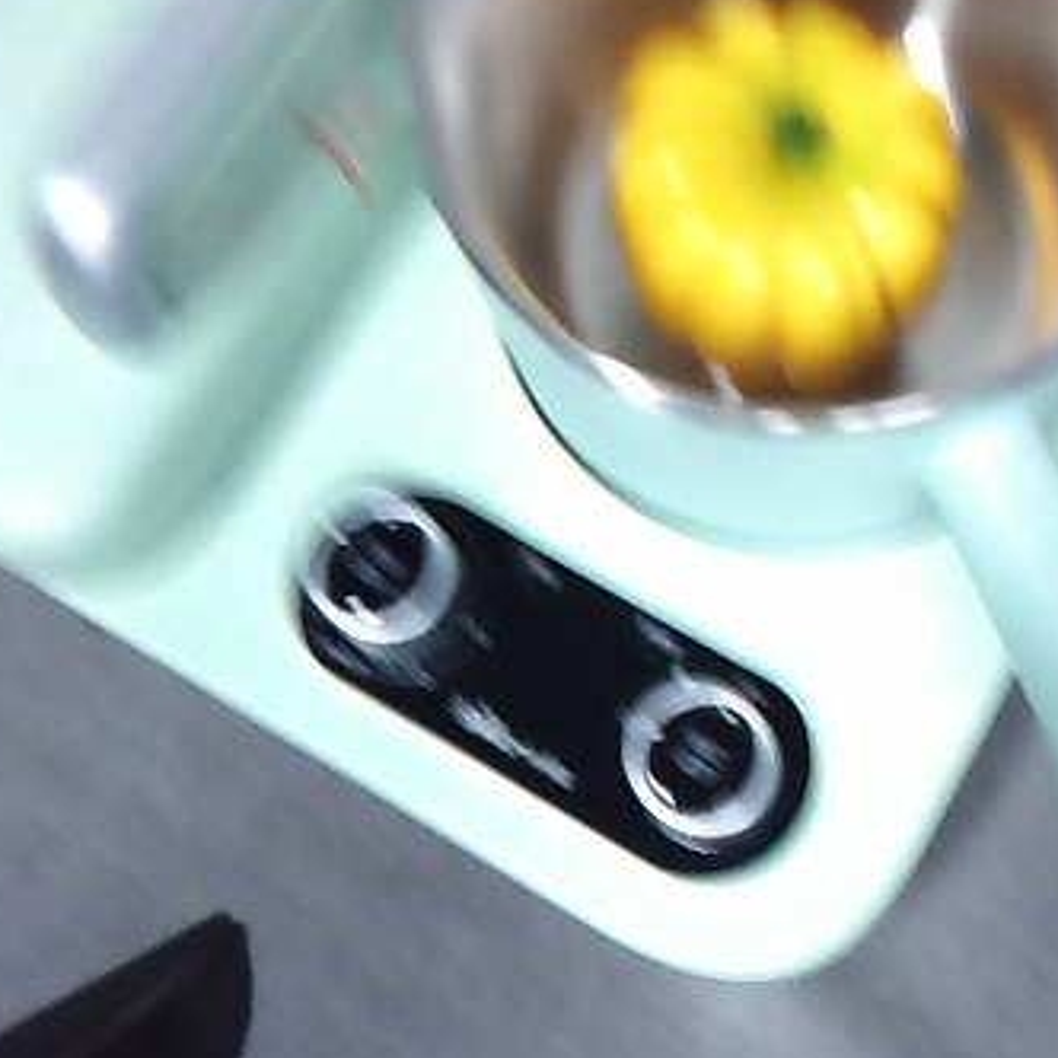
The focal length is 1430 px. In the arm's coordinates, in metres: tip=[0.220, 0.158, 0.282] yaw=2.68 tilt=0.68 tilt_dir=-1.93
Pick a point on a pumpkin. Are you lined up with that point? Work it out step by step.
Pumpkin: pixel (782, 183)
Where the gripper would land, going straight down: (811, 1035)
Gap right in the image ≈ -0.005 m
Gap up in the image ≈ 0.172 m
Image right, in the arm's axes = (cos(yaw), sin(yaw)) = (cos(2.68), sin(2.68)) = (-0.895, 0.445)
Image up, in the arm's axes = (-sin(yaw), cos(yaw)) = (-0.445, -0.895)
Move = gap right × image right + gap up × image up = -0.005 × (-0.895, 0.445) + 0.172 × (-0.445, -0.895) = (-0.072, -0.156) m
Target = tip + move = (0.220, 0.158) + (-0.072, -0.156) = (0.148, 0.002) m
Distance to move = √((-0.072)² + (-0.156)²) = 0.172 m
Lined up (within 0.02 m)? 0.172 ≥ 0.02, so no
